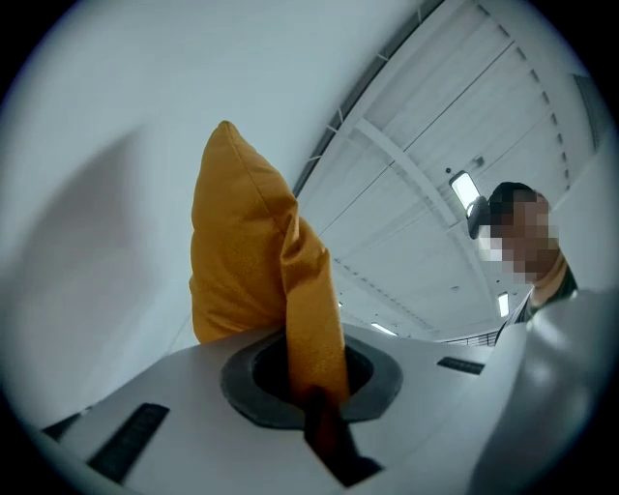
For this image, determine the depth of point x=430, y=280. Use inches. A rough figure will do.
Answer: 79 in
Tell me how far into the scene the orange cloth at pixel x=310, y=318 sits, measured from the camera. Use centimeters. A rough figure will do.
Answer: 7 cm
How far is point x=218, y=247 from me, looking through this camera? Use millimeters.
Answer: 98 mm
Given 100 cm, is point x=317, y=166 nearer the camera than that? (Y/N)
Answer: N
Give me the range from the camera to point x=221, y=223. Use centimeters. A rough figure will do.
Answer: 10 cm
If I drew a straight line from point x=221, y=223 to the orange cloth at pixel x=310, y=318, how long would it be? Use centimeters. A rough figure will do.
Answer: 9 cm
